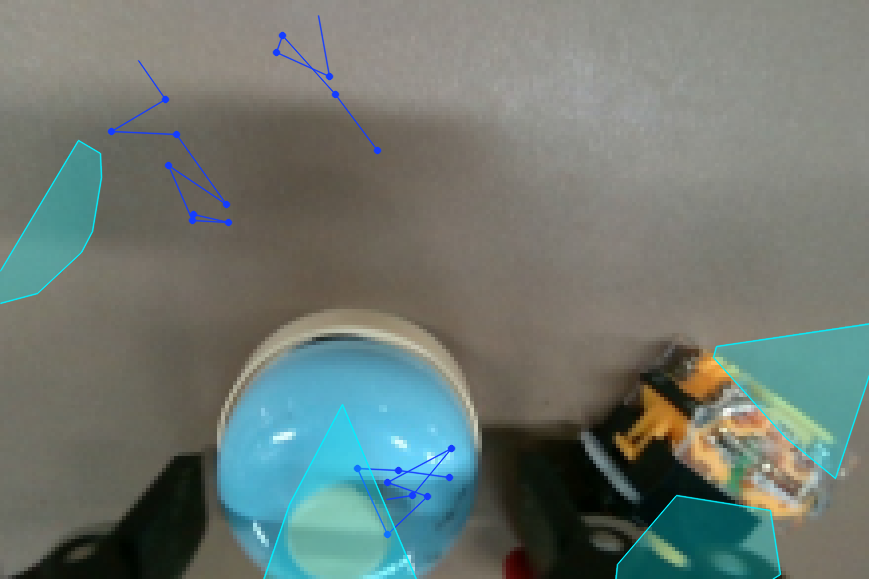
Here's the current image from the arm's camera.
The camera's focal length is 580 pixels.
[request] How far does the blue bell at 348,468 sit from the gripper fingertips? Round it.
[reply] Approx. 6 centimeters.
